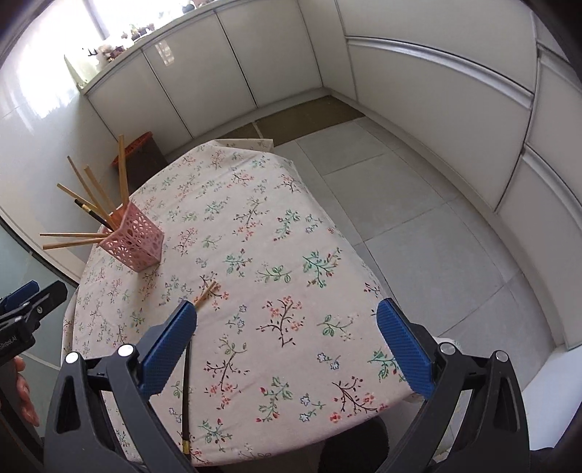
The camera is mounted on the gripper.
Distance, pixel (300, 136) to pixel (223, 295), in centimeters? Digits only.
87.0
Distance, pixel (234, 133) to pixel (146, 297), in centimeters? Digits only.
109.9
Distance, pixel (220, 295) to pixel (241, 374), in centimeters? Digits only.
10.6
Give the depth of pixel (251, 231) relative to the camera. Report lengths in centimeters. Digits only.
32.0
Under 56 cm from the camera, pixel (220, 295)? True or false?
true
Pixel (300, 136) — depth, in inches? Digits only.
37.0
